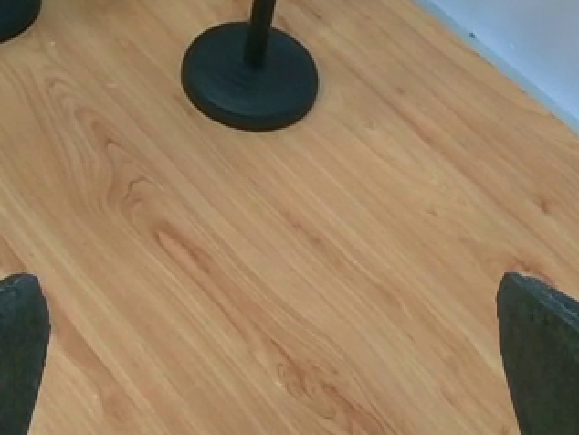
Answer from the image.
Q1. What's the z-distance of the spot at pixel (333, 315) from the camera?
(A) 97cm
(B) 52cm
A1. (B) 52cm

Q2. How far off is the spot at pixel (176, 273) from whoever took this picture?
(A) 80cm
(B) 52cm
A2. (B) 52cm

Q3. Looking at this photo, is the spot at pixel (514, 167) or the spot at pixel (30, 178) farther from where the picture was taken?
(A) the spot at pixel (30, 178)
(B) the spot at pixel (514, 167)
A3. (B) the spot at pixel (514, 167)

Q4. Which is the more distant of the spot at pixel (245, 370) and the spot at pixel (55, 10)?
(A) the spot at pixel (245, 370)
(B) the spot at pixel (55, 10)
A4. (B) the spot at pixel (55, 10)

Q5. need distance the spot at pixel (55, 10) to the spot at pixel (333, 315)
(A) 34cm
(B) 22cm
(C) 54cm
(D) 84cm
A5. (A) 34cm

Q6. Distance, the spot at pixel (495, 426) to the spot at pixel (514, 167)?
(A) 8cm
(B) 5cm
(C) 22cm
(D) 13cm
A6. (C) 22cm

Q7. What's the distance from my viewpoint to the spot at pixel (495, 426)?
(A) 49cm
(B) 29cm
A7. (A) 49cm

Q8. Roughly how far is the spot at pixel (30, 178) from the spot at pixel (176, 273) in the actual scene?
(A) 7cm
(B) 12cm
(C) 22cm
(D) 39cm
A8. (B) 12cm

